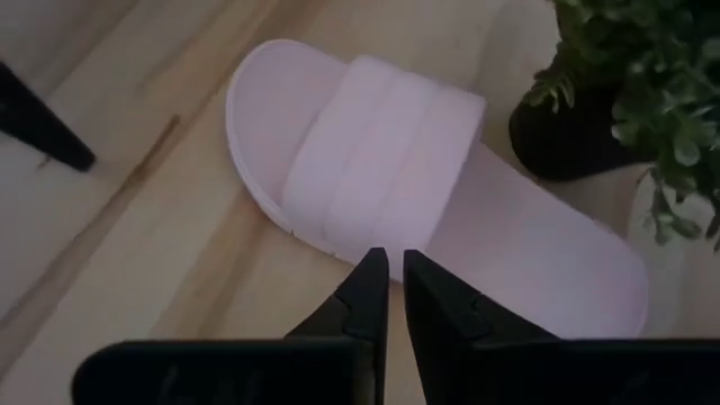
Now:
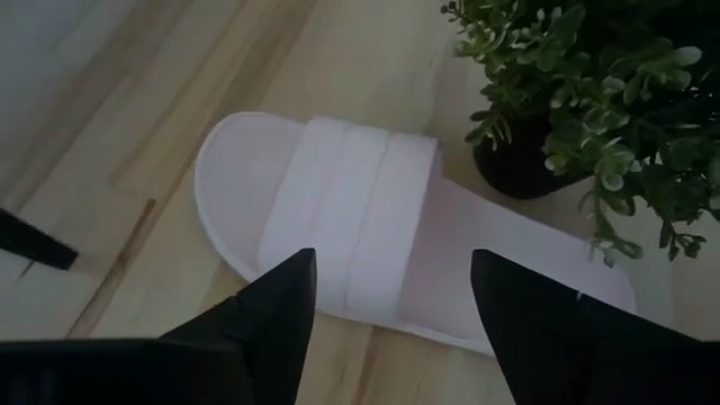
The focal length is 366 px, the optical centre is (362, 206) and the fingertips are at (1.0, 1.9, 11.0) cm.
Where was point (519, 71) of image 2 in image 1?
[603, 28]
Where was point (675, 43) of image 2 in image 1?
out of view
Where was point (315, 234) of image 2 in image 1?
[348, 175]
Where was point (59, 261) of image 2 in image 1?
[76, 162]
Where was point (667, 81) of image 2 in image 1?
out of view
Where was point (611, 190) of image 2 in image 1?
[684, 164]
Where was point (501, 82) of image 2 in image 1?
[579, 38]
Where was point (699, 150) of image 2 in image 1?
out of view
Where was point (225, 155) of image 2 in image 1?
[262, 80]
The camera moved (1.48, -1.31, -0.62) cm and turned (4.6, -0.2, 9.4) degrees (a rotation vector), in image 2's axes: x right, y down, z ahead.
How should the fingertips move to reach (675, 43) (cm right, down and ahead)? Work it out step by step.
Match in image 1: out of view, so can't triangulate
Estimated depth ≈ 10.1 cm
Right of the camera ≈ 8.8 cm
Down from the camera ≈ -4.6 cm
Offset = (right, down, depth) - fingertips = (8.8, -4.6, 10.1) - (1.0, 1.9, 11.0) = (7.8, -6.5, -0.9) cm
Between the fingers? no
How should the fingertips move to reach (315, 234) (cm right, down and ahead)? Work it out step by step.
Match in image 1: (348, 175)
Lens distortion: small
Corrected for the turn = (348, 175) rotated by (-4.6, 0.2, -9.4) degrees = (347, 207)
Shift in x = 347 - 315 = 32 px
Pixels from centre = 347 - 362 = -15 px
Depth = (focal length × move right - pixels from centre × move ahead) / shift = (366 × 1.48 - (-15) × (-0.62)) / 32 = (541.68 - 9.3) / 32 = 532.38 / 32 = 16.6 cm
Right of the camera = (x - centre x) × depth / focal length = (315 - 362) × 16.6 / 366 = -2.1 cm
Down from the camera = (y - centre y) × depth / focal length = (234 - 206) × 16.6 / 366 = 1.3 cm
Offset = (right, down, depth) - fingertips = (-2.1, 1.3, 16.6) - (1.0, 1.9, 11.0) = (-3.1, -0.6, 5.6) cm
Between the fingers? no
